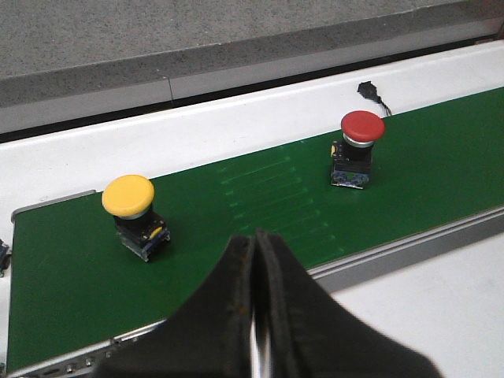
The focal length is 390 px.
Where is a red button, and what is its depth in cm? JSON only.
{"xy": [363, 126], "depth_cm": 34.8}
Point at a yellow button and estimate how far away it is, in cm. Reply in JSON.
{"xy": [128, 194], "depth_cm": 29.7}
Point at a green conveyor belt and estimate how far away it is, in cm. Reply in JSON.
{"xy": [83, 290], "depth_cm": 32.2}
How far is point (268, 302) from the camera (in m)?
0.088
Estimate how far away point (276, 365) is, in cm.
7.0
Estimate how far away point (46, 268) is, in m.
0.335
